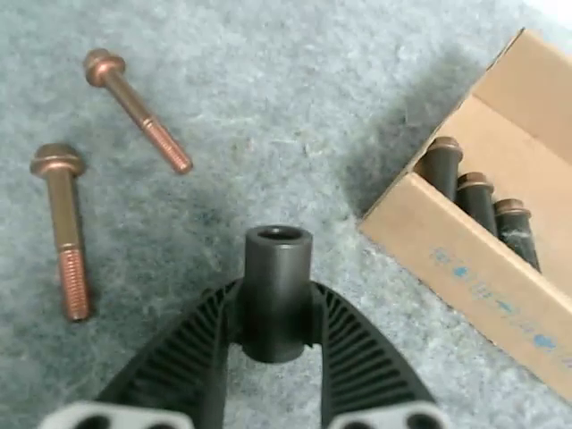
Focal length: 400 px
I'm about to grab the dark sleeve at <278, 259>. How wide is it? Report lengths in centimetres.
Something like 2.3 centimeters.
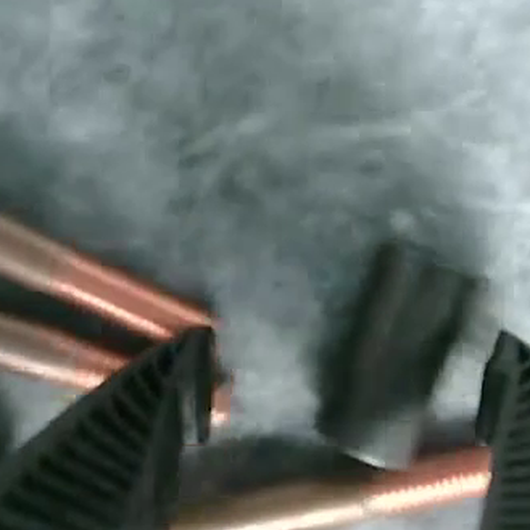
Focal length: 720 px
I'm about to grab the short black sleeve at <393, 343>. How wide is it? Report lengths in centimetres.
Something like 1.7 centimeters.
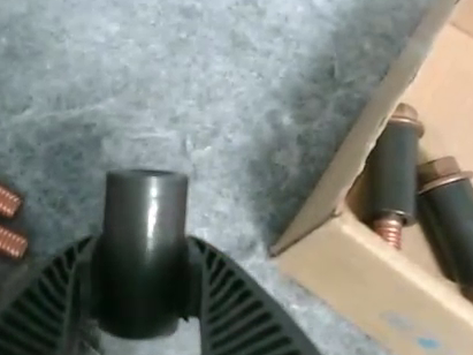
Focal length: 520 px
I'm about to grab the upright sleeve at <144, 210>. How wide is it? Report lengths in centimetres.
Something like 2.2 centimeters.
